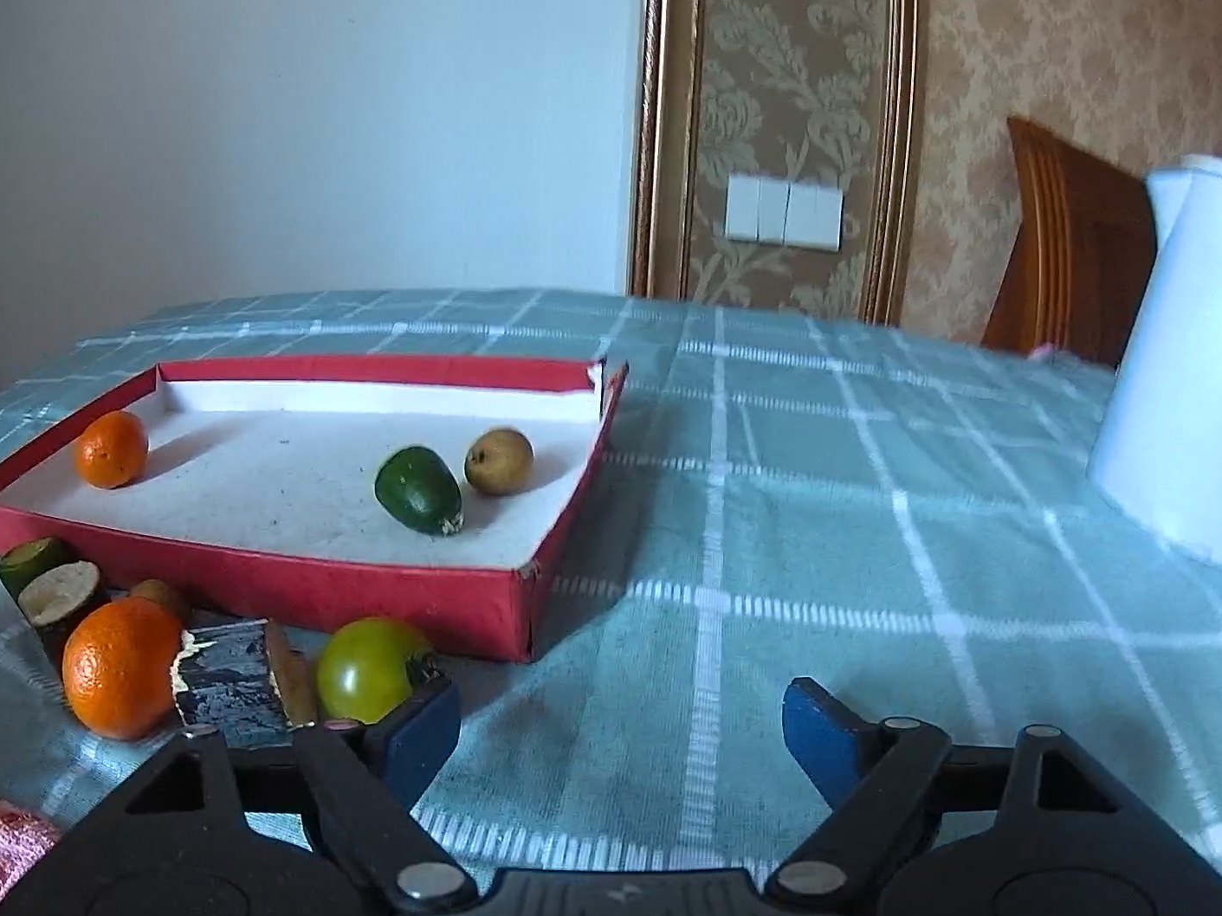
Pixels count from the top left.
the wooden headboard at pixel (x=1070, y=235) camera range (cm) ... 79.8
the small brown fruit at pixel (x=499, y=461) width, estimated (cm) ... 2.9
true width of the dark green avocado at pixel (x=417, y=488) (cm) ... 2.9
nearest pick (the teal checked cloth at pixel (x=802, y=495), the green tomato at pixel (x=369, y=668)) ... green tomato
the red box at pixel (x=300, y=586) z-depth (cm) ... 18.4
